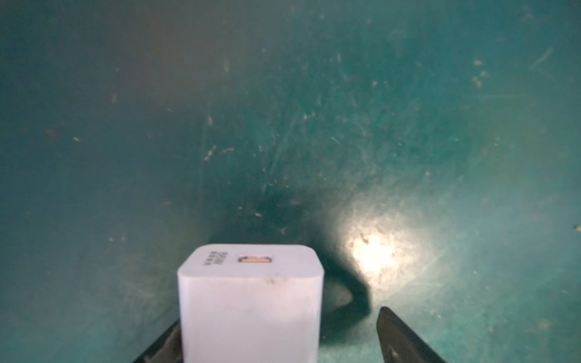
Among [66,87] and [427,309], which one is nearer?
[66,87]

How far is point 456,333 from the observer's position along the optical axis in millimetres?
106

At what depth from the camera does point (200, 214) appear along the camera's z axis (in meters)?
0.089

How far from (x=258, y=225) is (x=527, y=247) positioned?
130mm

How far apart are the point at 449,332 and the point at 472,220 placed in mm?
57

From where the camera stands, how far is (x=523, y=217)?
0.096 meters

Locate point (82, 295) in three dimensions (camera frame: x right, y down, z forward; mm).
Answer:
(-94, 43, 93)

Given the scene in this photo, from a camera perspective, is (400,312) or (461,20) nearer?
(461,20)

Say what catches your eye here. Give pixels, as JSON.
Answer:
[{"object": "white cube charger", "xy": [251, 301]}]

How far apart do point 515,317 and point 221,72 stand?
0.592 feet

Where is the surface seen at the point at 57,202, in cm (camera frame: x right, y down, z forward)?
(-9.7, 0.3, 8.6)

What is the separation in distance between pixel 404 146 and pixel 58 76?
0.140 m

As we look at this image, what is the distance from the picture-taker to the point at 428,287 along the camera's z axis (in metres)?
0.100

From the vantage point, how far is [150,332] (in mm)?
98

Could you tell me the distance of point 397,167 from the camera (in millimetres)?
89

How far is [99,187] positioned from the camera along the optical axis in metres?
0.085

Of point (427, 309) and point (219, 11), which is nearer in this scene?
point (219, 11)

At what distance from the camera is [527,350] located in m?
0.108
